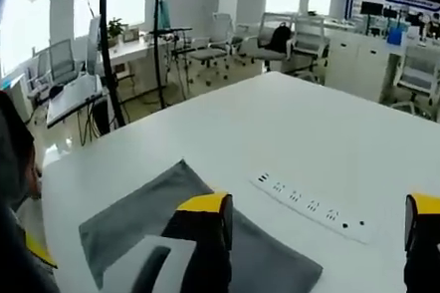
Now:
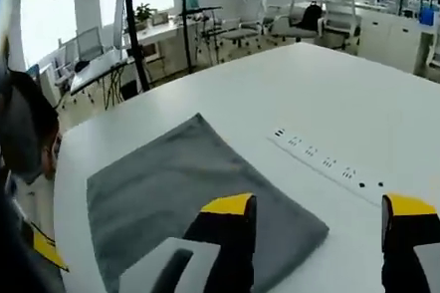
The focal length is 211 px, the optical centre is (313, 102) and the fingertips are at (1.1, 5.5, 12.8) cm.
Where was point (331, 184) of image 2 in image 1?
[318, 227]
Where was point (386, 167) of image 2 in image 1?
[365, 206]
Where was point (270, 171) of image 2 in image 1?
[260, 220]
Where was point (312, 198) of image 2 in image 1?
[302, 242]
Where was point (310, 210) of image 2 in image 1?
[302, 253]
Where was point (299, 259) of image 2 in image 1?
out of view
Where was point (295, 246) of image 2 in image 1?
[292, 289]
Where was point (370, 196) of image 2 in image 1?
[354, 235]
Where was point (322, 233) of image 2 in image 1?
[316, 275]
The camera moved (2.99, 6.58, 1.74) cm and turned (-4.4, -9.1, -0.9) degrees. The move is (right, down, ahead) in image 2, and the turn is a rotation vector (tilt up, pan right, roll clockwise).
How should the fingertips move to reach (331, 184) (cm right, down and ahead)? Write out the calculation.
Same point in image 1: (318, 227)
Lens distortion: too large to triangulate
Estimated depth ≈ 32.5 cm
Right of the camera ≈ 3.1 cm
Down from the camera ≈ 13.4 cm
Offset = (right, down, depth) − fingertips = (3.1, 13.4, 32.5) − (1.1, 5.5, 12.8) = (2.0, 7.9, 19.7) cm
If I closed now, would that point be between the fingertips? no
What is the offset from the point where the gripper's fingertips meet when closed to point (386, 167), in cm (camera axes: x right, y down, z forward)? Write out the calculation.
Same point in image 1: (365, 206)
Lens distortion: too large to triangulate
Estimated depth ≈ 35.8 cm
Right of the camera ≈ 13.5 cm
Down from the camera ≈ 11.9 cm
Offset = (right, down, depth) − fingertips = (13.5, 11.9, 35.8) − (1.1, 5.5, 12.8) = (12.4, 6.4, 23.0) cm
If I closed now, would that point be between the fingertips? no
